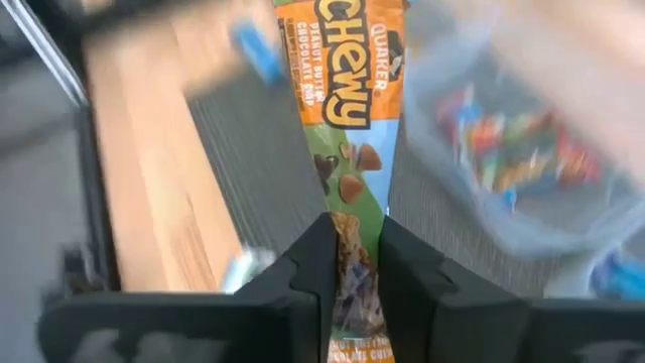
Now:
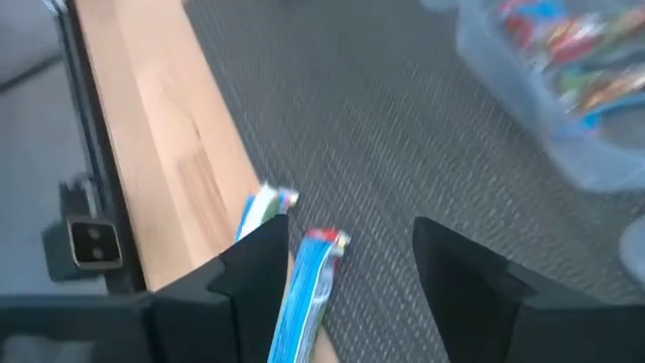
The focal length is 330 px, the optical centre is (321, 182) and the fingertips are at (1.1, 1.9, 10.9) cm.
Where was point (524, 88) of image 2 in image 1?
[457, 176]
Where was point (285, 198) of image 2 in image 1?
[263, 260]
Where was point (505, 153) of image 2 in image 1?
[449, 225]
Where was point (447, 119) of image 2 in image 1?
[403, 199]
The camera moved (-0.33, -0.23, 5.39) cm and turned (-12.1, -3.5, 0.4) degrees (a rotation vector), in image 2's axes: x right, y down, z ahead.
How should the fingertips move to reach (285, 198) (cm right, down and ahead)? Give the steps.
Same point in image 1: (263, 260)
Lens distortion: small
With the camera's turn undone = (263, 260) rotated by (12.1, 3.5, -0.4) degrees = (285, 189)
Disparity in y = 189 - 198 = -9 px, too small to triangulate
Estimated depth ≈ 27.7 cm
Right of the camera = (x - centre x) · depth / focal length = (285 - 321) · 27.7 / 330 = -3.0 cm
Down from the camera = (y - centre y) · depth / focal length = (198 - 182) · 27.7 / 330 = 1.3 cm
Offset = (right, down, depth) - fingertips = (-3.0, 1.3, 27.7) - (1.1, 1.9, 10.9) = (-4.1, -0.6, 16.8) cm
Between the fingers? no
